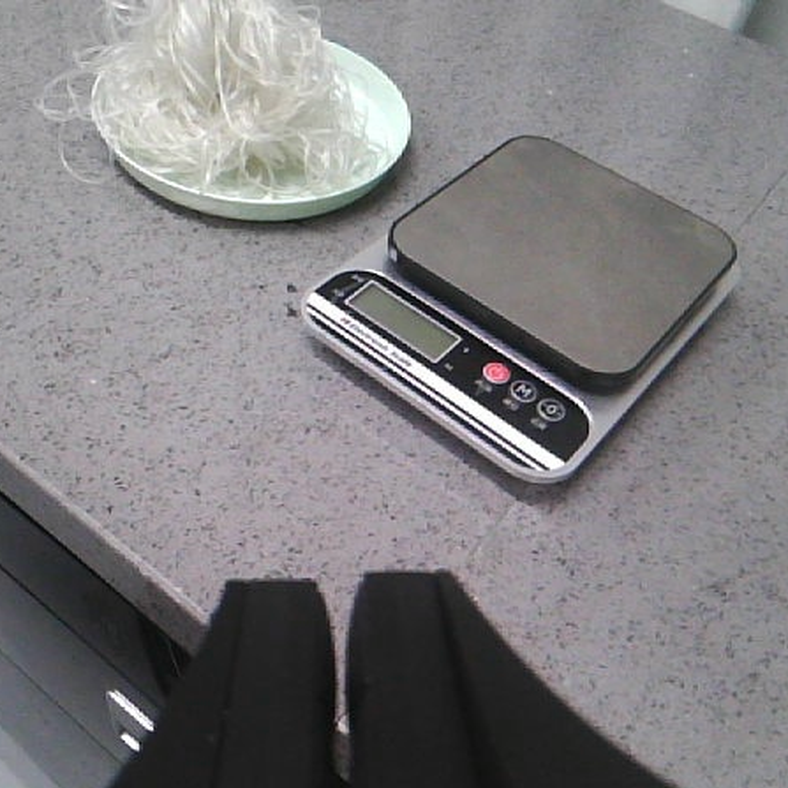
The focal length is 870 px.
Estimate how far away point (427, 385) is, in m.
0.38
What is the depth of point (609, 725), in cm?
31.2
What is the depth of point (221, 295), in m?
0.43
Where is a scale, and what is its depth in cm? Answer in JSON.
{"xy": [527, 300], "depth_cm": 40.0}
